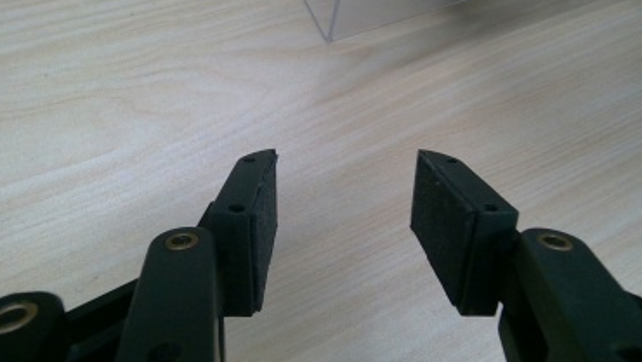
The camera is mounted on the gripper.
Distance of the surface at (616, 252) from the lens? 17.6 cm
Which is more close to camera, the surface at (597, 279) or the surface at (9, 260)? the surface at (597, 279)
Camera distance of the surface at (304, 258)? 15.4 cm
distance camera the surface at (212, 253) 7.2 cm
